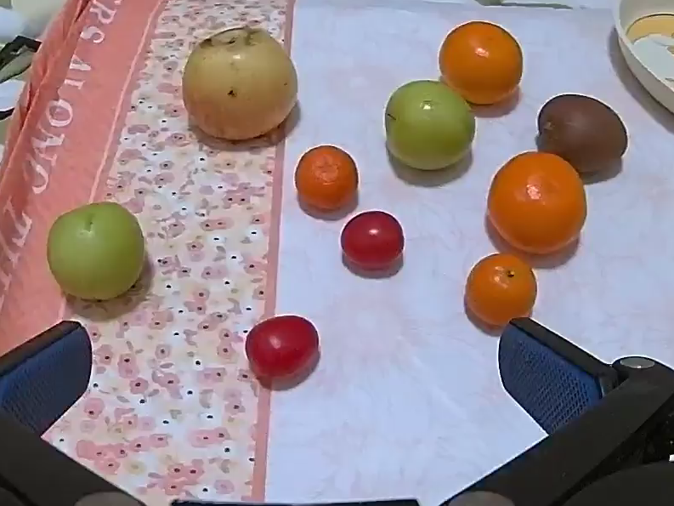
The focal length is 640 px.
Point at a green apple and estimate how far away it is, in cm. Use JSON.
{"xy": [93, 251], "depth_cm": 30.4}
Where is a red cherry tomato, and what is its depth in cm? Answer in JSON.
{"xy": [281, 348], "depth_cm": 28.8}
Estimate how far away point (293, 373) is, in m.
0.29
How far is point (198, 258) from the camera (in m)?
0.35
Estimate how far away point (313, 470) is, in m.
0.27
